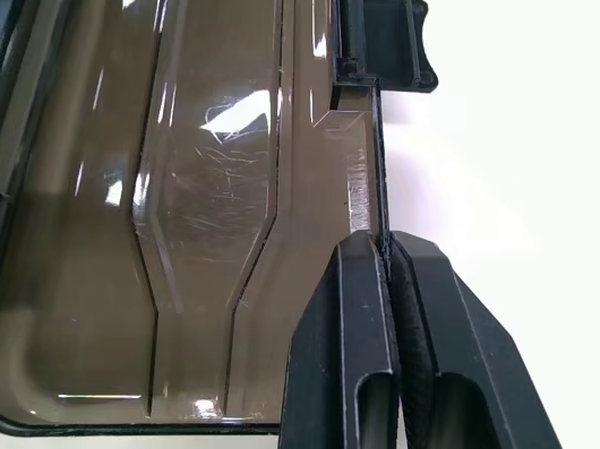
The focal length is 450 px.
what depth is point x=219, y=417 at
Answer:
10.1 cm
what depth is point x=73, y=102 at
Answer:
12.7 cm
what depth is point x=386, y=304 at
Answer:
6.9 cm
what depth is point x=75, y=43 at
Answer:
13.2 cm
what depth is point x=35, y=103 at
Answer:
12.0 cm
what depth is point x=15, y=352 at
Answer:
10.2 cm
